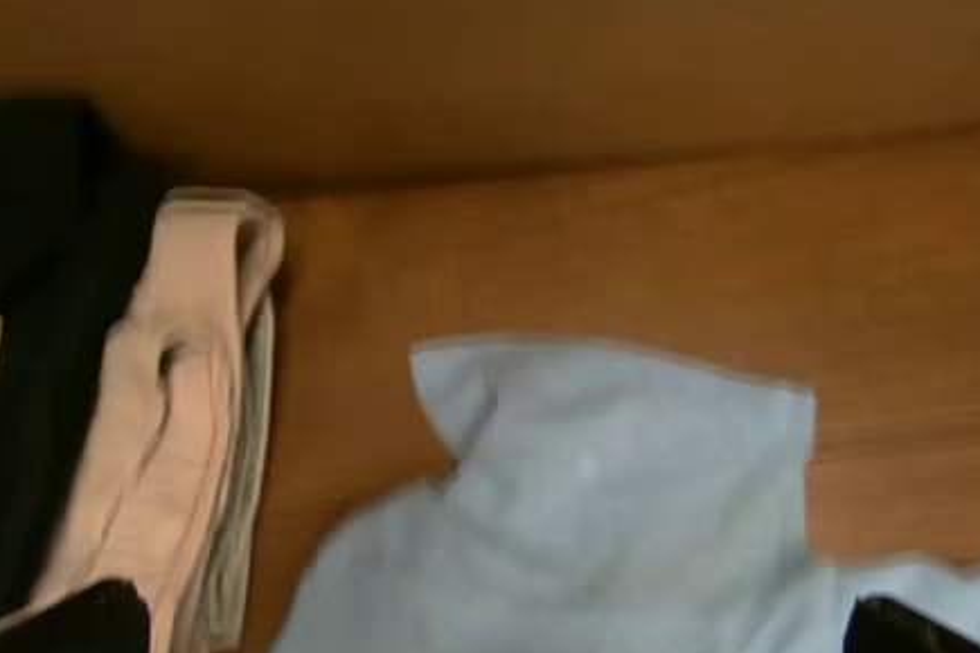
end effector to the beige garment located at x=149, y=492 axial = 5.9 inches
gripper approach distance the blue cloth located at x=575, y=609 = 7.2 inches
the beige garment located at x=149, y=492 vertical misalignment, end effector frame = 3.5 inches down
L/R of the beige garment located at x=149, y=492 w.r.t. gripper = left
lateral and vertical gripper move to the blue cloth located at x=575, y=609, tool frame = 1.4 inches to the right and 7.1 inches down
